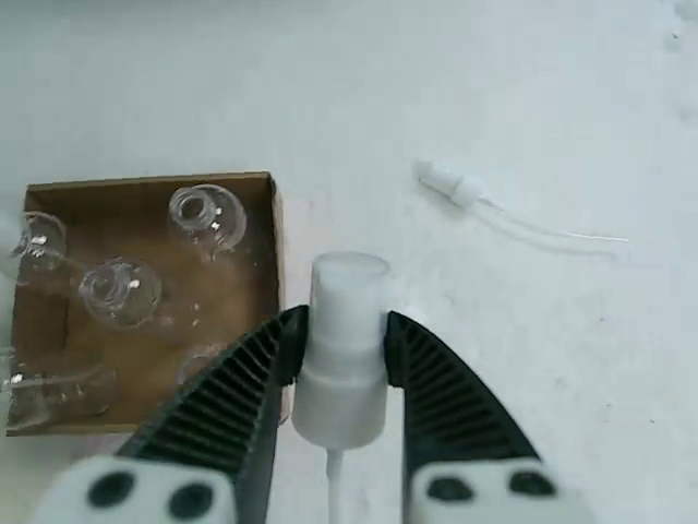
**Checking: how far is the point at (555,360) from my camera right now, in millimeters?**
340 millimeters.

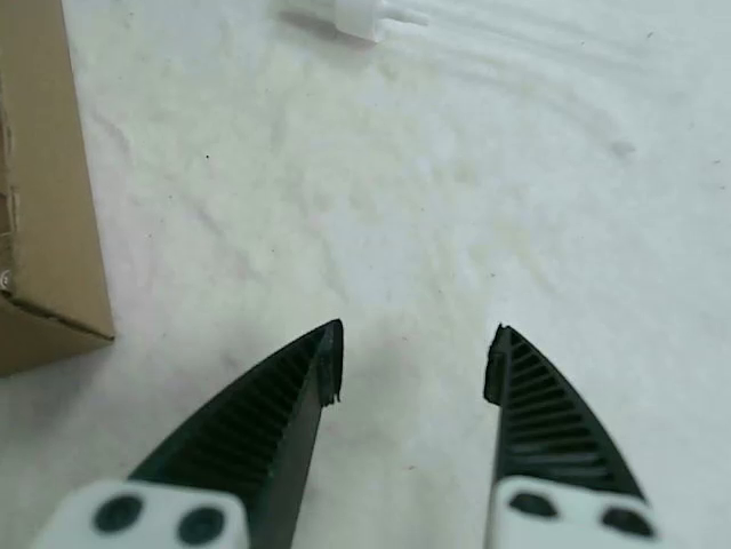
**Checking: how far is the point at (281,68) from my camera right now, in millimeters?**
246 millimeters.

